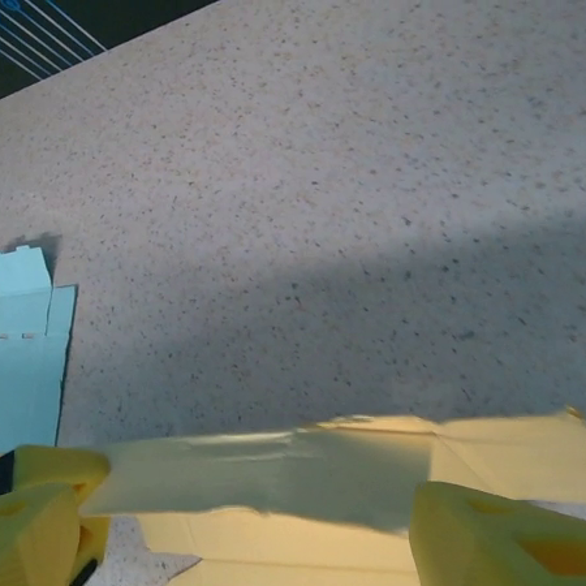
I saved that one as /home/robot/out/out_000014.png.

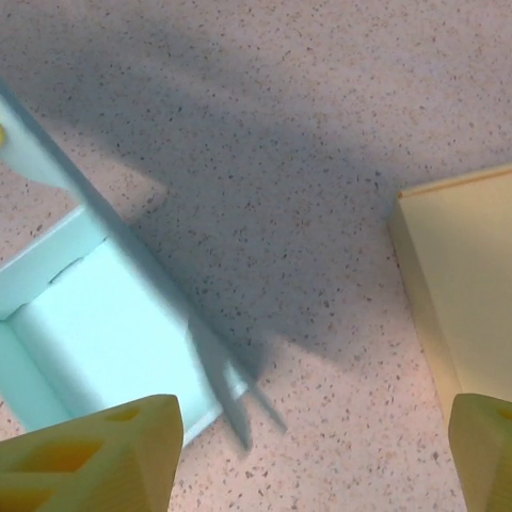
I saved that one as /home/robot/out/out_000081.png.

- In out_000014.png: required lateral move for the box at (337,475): Right
